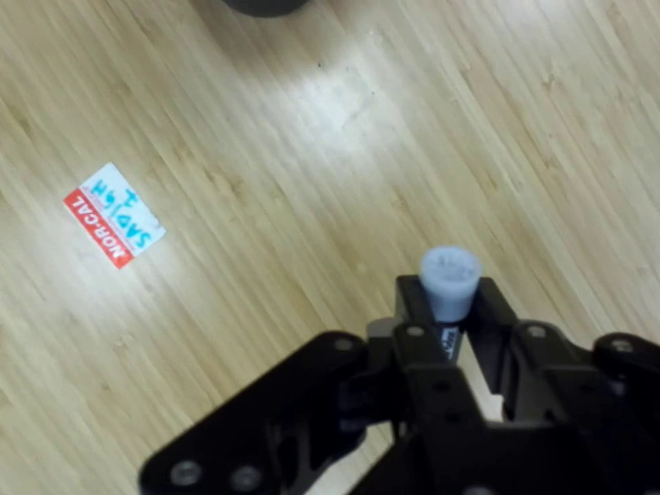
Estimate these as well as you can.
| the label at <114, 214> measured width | 51 millimetres. |
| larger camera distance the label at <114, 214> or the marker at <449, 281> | The label. |
